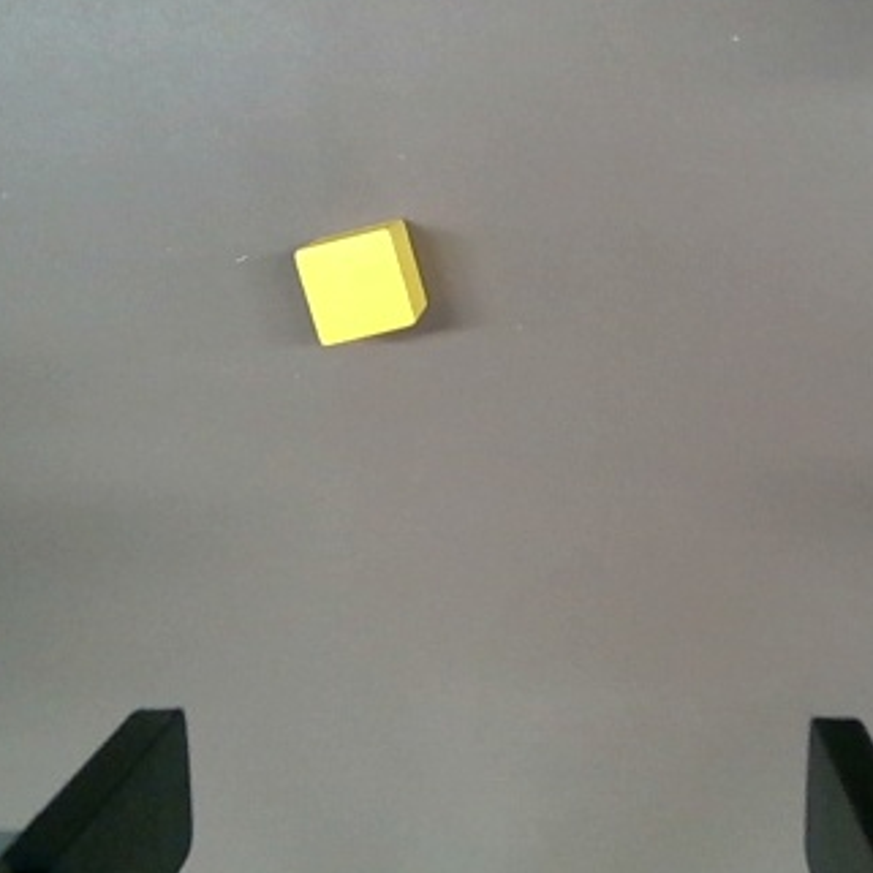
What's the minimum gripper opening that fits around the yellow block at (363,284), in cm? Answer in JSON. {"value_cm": 5.8}
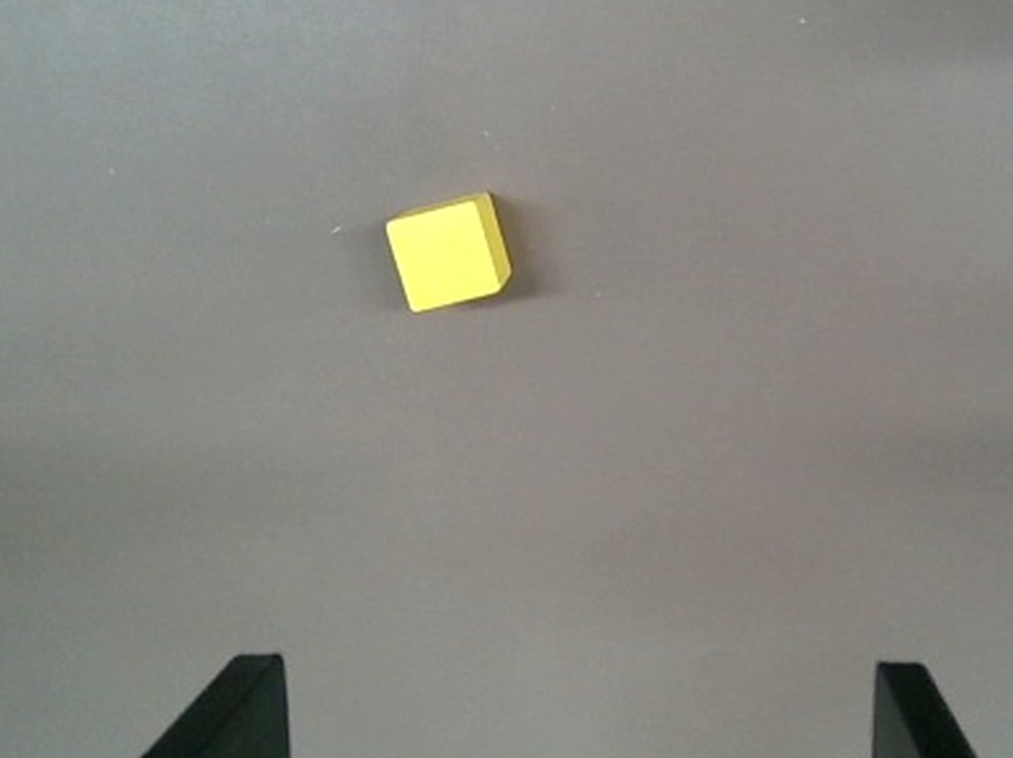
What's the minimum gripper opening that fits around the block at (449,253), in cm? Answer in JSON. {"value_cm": 6.0}
